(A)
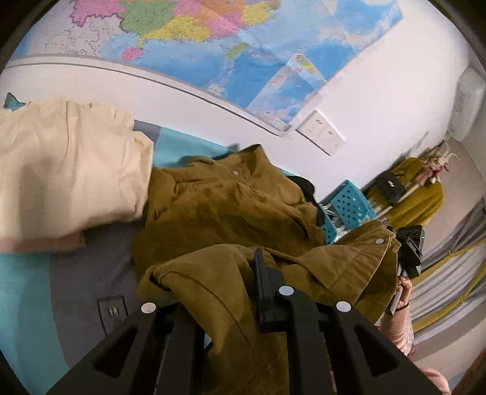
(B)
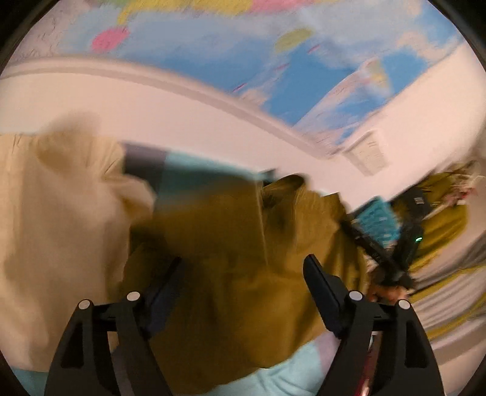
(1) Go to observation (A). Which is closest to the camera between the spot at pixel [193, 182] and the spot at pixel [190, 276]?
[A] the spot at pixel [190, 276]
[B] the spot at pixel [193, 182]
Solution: A
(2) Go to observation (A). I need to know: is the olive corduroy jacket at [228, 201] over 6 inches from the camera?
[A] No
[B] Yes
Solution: B
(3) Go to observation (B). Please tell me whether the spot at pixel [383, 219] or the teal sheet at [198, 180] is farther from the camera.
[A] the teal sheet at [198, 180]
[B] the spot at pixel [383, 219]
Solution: B
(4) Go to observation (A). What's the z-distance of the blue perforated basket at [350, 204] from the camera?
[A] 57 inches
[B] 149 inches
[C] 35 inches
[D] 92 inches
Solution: C
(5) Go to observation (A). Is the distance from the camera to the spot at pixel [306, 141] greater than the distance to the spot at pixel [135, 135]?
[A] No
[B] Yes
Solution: B
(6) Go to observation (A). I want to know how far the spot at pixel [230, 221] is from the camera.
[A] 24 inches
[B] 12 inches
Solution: B
